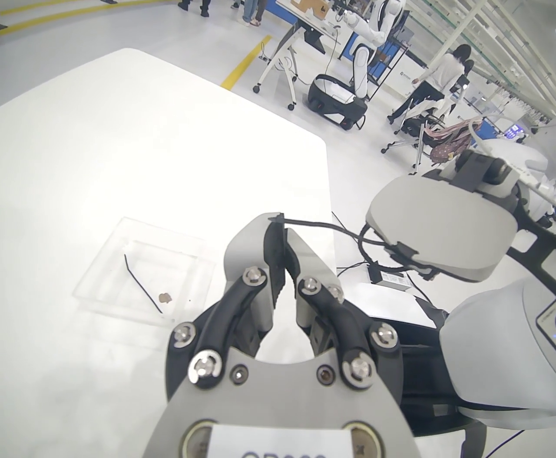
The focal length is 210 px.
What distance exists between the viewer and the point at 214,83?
1905 millimetres

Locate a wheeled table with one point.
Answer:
[282,60]

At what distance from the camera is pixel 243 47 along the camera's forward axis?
8.971 ft

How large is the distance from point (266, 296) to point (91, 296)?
22.5 cm

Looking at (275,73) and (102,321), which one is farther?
(275,73)

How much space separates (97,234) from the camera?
23.6cm

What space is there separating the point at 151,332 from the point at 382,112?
454.2 cm

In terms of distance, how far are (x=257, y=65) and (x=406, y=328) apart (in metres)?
3.137

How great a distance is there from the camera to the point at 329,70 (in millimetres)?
3704

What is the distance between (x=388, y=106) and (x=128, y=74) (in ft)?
16.078

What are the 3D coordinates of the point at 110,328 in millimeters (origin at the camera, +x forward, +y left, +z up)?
(196, 172, -100)

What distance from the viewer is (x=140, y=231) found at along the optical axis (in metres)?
0.260

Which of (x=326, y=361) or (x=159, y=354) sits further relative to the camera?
(x=159, y=354)

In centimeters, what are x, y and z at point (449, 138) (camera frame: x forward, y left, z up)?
(227.0, -190.0, 103.4)

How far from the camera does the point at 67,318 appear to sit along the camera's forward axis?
185 mm

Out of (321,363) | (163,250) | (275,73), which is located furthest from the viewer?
(275,73)

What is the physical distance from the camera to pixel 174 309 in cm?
23.0

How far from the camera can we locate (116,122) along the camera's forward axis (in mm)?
339
